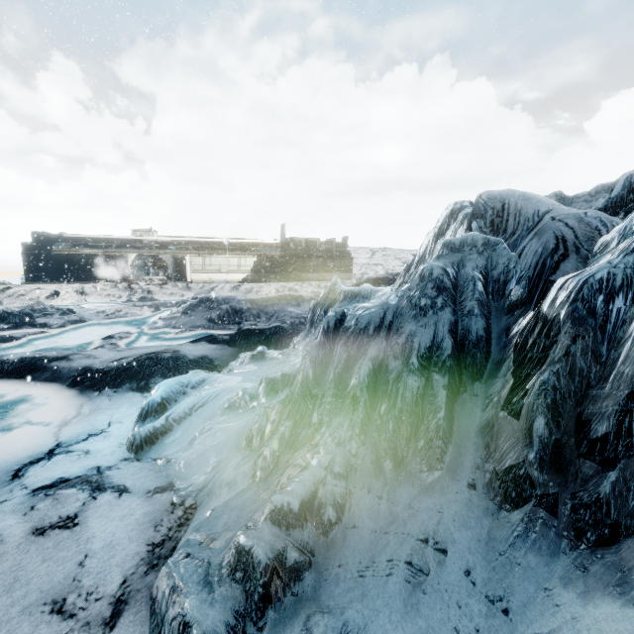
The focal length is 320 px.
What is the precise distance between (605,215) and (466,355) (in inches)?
92.9

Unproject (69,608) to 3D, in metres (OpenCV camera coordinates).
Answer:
(-2.70, 3.19, 3.46)

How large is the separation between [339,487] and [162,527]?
9.31 ft

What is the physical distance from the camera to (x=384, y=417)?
3.53 metres

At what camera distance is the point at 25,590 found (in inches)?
143

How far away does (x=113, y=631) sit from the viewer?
3.30 m

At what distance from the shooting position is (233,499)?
4.54 metres

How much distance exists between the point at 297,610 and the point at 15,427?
868 centimetres

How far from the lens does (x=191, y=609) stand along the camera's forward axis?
9.35ft

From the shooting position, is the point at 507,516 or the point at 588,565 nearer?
the point at 588,565

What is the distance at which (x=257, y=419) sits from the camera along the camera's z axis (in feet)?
18.4

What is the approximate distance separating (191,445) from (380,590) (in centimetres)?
456

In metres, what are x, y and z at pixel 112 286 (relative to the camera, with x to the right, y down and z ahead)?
(-17.92, -2.65, 27.77)

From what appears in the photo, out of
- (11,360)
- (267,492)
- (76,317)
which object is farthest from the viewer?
(76,317)

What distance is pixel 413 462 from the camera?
331 centimetres

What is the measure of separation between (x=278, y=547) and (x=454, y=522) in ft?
5.38

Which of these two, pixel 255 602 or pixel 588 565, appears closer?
pixel 588 565

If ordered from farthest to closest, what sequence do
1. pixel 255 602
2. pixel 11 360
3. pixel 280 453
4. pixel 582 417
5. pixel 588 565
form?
pixel 11 360
pixel 280 453
pixel 255 602
pixel 582 417
pixel 588 565

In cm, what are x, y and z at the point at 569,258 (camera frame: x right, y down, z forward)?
(274, -64, 345)

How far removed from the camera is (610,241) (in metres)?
3.33

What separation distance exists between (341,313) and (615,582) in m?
3.61

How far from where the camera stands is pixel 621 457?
232cm
